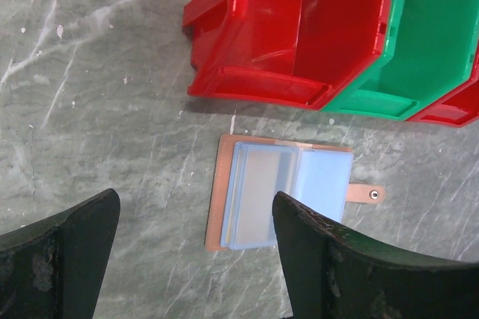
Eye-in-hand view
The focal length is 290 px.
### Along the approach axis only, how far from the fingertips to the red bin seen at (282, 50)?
154mm

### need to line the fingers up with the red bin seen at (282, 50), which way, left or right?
right

